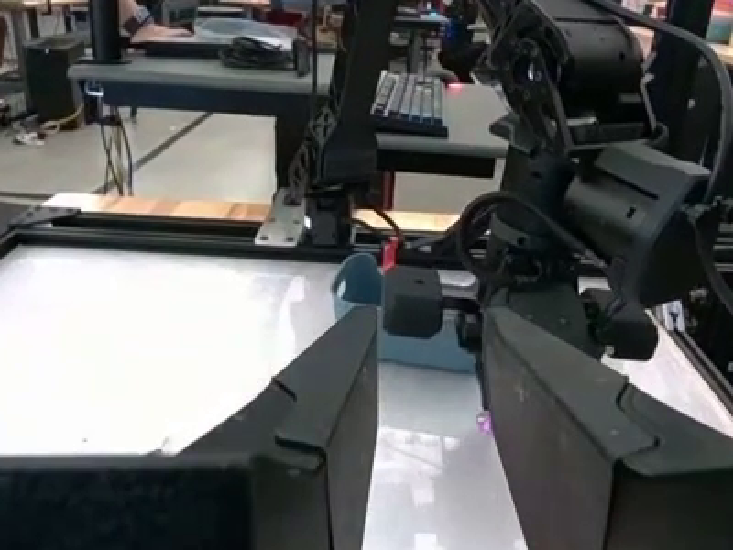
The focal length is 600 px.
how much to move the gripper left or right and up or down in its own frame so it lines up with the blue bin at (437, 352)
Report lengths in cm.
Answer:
right: 4 centimeters, down: 22 centimeters
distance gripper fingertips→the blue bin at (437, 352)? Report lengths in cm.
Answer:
41 centimeters
